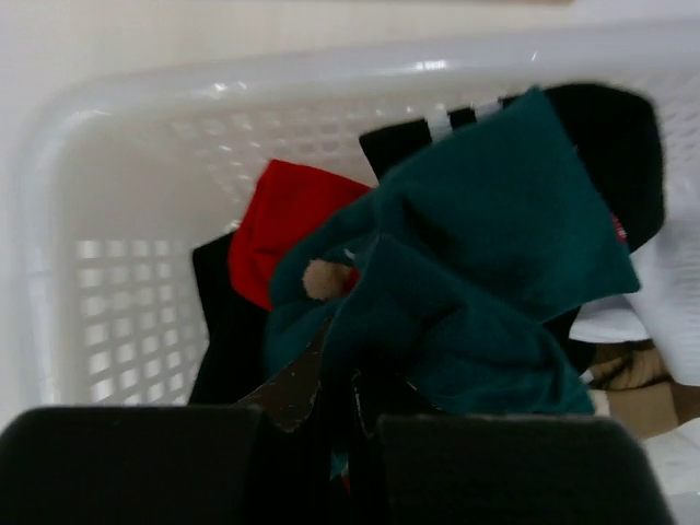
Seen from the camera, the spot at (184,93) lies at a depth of 0.144 m.
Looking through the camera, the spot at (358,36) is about 0.240 m away.
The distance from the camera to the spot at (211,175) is 0.193 m.
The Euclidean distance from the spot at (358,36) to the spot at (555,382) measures 0.208 m.
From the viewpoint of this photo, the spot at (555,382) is 0.121 m away.
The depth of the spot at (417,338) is 0.113 m.
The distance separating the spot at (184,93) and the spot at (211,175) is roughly 0.052 m.
